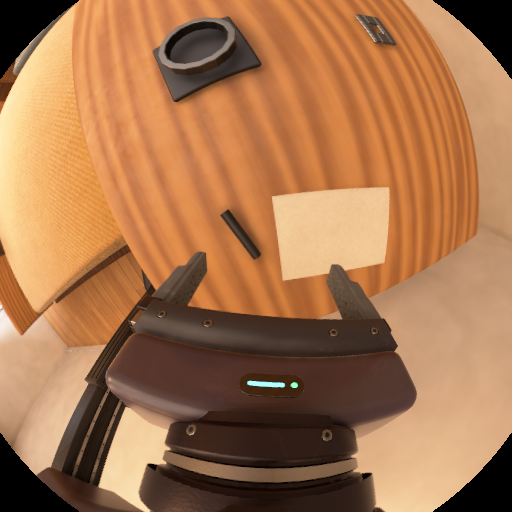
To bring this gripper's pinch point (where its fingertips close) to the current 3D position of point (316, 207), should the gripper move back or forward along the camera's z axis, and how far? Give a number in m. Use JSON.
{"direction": "forward", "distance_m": 0.098}

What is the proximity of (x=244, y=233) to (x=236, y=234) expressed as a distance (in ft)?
0.04

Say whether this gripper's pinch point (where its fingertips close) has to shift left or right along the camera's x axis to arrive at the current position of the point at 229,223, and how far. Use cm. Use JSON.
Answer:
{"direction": "left", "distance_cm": 4.8}

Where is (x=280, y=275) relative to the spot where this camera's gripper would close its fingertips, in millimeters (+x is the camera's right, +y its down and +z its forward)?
(30, 22, 148)

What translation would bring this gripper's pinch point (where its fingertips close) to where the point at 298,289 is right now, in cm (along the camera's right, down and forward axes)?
(6.4, 4.9, 16.0)

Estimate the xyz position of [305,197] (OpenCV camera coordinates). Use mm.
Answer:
(71, -84, 255)

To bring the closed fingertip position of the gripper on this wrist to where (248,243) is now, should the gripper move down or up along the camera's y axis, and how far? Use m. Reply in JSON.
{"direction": "up", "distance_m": 0.029}

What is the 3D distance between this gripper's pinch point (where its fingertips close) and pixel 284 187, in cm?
14.3

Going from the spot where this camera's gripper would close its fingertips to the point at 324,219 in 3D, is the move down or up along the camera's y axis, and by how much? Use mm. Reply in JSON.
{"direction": "up", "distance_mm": 66}

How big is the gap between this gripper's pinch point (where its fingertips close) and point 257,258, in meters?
0.14

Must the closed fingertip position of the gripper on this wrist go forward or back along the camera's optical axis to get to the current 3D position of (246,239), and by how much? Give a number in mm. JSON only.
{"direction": "forward", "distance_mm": 107}

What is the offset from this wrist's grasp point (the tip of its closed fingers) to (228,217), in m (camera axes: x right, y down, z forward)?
(-0.049, -0.064, 0.093)

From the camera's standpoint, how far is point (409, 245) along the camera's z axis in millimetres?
283

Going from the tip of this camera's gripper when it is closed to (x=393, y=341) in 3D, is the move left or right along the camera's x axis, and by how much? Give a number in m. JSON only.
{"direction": "right", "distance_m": 0.048}

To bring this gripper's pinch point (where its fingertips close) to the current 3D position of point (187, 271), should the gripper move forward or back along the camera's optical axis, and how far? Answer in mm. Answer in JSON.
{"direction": "back", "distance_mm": 35}

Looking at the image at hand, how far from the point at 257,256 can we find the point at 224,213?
8.0cm

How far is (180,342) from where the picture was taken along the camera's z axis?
0.197ft

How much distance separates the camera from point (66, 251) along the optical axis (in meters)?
0.52

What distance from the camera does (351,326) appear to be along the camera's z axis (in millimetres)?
70
